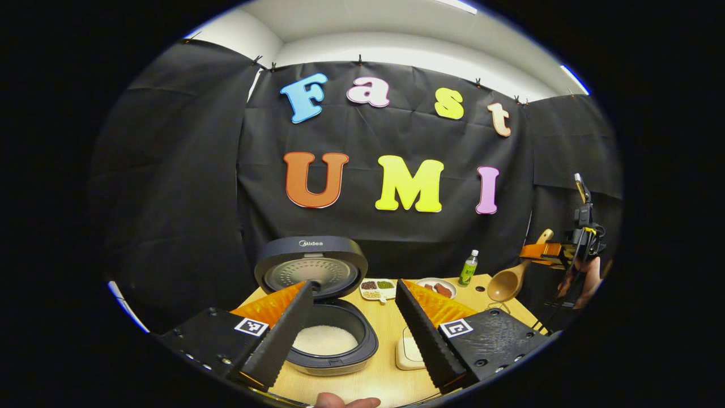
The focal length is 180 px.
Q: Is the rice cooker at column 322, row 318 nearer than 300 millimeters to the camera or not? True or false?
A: false
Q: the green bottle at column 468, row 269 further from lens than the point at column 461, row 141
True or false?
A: false
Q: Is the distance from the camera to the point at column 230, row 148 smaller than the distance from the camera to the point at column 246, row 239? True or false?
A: true
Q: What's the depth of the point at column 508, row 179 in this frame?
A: The point at column 508, row 179 is at a depth of 747 millimeters.
